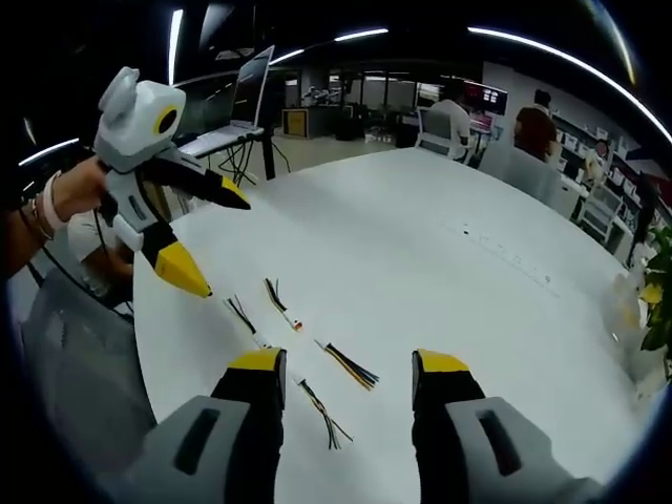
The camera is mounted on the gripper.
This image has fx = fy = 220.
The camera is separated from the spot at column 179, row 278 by 10.6 centimeters.
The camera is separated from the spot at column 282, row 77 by 373.4 centimeters.
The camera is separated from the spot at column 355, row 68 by 364.8 centimeters.
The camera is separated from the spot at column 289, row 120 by 391.0 centimeters.
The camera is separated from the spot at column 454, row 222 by 43.7 centimeters.
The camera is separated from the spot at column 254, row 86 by 44.0 centimeters.
